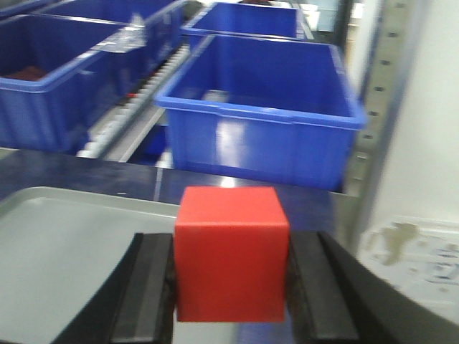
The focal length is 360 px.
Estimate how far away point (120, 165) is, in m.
0.66
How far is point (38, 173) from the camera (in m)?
0.61
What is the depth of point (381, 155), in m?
0.78
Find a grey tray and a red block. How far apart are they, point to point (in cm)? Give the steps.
Grey tray: pixel (64, 244), depth ≈ 47.9 cm
Red block: pixel (231, 251), depth ≈ 11.2 cm
Gap across the image ≈ 23.5 cm
Depth gap = 47.9 − 11.2 = 36.7 cm
Distance = √(gap across the image² + depth gap²) = √(23.5² + 36.7²) = 43.6 cm
